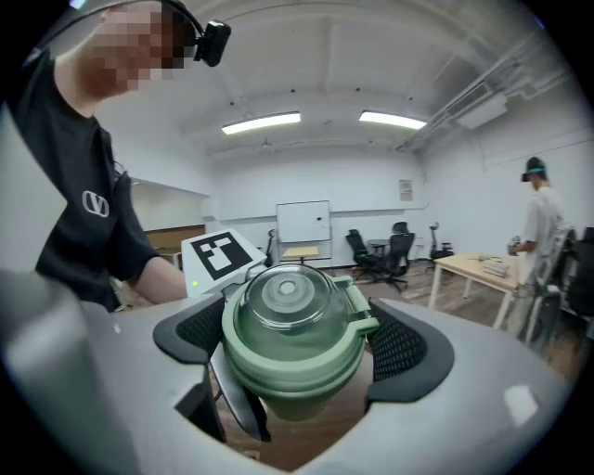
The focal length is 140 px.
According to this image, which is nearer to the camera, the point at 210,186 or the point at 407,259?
the point at 407,259

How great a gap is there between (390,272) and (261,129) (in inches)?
148.52

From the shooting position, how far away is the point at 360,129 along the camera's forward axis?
104.26 inches

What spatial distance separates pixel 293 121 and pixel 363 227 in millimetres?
2811

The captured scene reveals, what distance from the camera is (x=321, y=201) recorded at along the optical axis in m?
3.172

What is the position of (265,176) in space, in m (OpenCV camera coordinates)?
(-0.758, -1.370, 3.386)

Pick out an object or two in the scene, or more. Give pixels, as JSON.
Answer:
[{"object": "clear dome", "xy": [283, 297]}, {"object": "lid", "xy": [290, 325]}]

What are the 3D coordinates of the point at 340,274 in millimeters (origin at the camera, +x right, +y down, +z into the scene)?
(1065, 1048, 3178)

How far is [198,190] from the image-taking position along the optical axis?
108.63 inches

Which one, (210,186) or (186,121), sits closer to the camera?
(186,121)

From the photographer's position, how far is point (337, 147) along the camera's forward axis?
10.436 feet

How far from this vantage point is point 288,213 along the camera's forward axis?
3245 mm

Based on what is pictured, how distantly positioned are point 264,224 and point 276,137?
84.29 inches

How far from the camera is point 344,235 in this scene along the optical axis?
3.378 meters

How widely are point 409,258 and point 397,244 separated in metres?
2.255

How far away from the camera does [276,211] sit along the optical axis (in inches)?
135.33

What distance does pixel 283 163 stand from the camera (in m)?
3.331
